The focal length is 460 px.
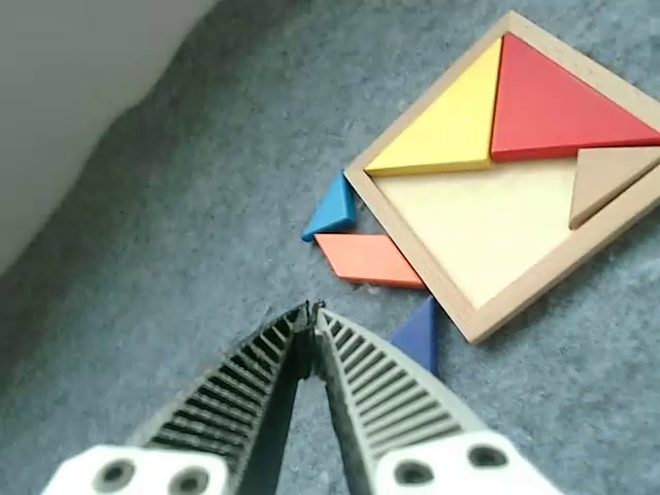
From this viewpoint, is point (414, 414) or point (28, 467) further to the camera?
point (28, 467)

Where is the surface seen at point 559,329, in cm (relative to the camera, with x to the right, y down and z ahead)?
(9.5, 3.4, 19.3)

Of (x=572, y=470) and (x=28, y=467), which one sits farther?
(x=28, y=467)

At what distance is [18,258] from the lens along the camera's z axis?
51.0 centimetres

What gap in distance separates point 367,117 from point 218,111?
0.150 m

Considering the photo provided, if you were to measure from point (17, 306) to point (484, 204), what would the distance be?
47.3 cm

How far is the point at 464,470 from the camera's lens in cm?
7.1

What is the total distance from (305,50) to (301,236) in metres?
0.149

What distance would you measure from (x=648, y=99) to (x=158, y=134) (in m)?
0.368

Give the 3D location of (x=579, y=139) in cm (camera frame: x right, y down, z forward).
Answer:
(10.7, -4.6, 20.0)

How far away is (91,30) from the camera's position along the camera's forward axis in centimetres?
40.7

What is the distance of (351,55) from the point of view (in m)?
0.309

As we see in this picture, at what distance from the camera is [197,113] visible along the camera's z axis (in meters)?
0.394

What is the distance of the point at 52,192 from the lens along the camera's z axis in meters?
0.485

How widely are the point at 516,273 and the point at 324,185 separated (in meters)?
0.128

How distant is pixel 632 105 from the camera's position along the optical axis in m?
0.193

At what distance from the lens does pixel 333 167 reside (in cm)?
28.8

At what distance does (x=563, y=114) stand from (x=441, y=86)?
0.220 feet

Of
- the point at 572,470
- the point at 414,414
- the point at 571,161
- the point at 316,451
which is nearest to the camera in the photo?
the point at 414,414

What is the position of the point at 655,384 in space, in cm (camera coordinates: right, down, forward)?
(11.9, 5.0, 17.0)

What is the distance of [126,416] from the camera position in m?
0.327

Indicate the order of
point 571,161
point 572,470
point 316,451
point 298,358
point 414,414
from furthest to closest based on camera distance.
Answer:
point 316,451
point 571,161
point 572,470
point 298,358
point 414,414

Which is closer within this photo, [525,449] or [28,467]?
[525,449]
